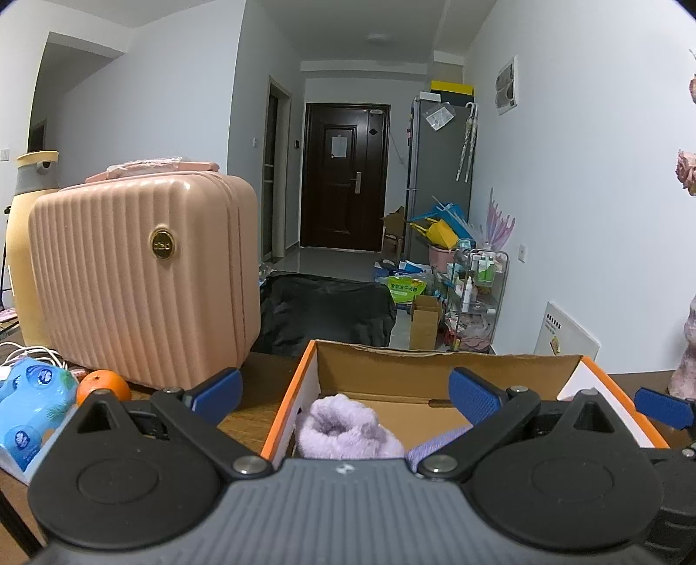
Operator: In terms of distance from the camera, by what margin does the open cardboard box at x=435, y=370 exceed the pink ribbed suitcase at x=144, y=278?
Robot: 7.2 cm.
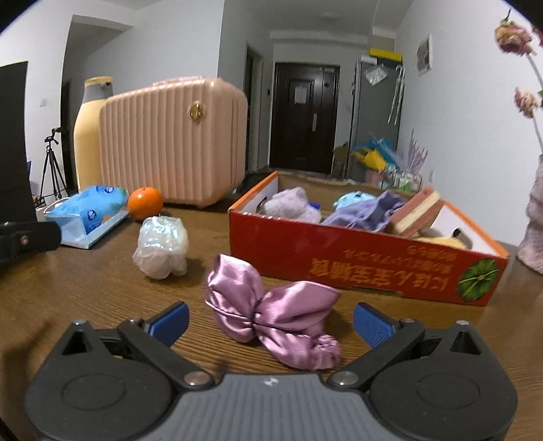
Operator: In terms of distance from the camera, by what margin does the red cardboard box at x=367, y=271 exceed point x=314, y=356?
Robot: 8.5 cm.
